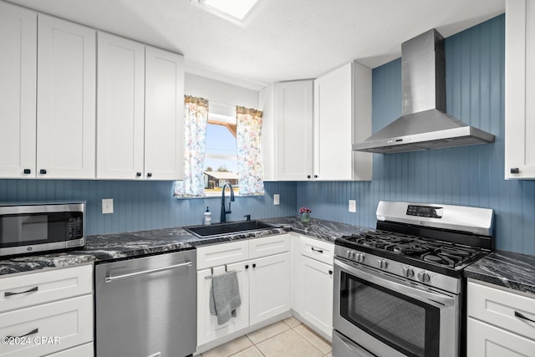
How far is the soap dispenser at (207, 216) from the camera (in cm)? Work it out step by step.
Endpoints: (207, 206), (207, 224)
Real span ≈ 19.2 cm
Span in the image = 224 - 206 = 18 px
Focal length ≈ 240 px
Distance = focal length * real span / span in the image = 240 * 19.2 / 18 = 256.0 cm
